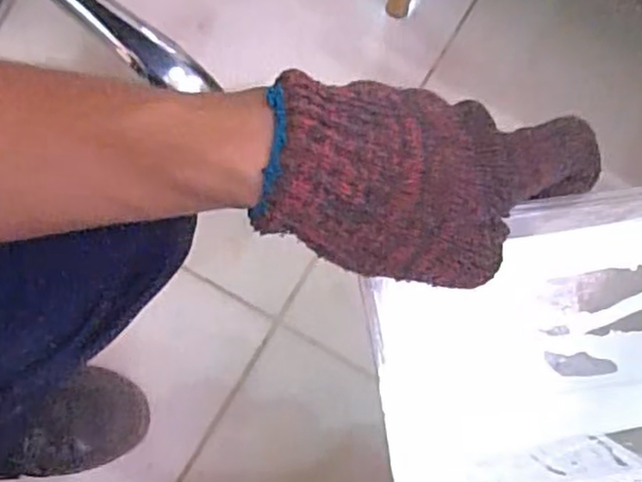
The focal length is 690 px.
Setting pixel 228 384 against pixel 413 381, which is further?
pixel 228 384

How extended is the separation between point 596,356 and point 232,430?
421 mm

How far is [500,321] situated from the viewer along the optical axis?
0.319 metres

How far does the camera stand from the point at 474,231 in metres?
0.252

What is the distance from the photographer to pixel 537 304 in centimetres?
32.3

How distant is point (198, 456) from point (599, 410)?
42.9 cm

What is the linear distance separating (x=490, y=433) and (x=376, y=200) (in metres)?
0.138

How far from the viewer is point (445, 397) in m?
0.304

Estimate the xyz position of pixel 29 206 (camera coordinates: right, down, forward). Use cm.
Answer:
(-10.7, -1.2, 26.2)

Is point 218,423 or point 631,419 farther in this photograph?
point 218,423

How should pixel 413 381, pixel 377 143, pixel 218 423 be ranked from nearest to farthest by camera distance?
pixel 377 143 < pixel 413 381 < pixel 218 423

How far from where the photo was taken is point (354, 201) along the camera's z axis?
0.769 feet

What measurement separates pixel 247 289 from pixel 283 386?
0.105 metres

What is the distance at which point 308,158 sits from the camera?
0.753 ft

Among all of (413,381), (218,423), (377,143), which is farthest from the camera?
(218,423)

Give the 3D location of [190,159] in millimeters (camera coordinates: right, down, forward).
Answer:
(-44, -28, 240)

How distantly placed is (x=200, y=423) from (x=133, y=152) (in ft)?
1.526

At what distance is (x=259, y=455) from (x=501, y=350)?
1.299ft

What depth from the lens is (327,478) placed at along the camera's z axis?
2.114 feet

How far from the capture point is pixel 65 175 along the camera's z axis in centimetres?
25.0

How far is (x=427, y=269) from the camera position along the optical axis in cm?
25.7

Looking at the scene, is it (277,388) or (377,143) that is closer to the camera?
(377,143)

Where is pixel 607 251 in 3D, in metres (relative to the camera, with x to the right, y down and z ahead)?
(0.136, 0.005, 0.321)
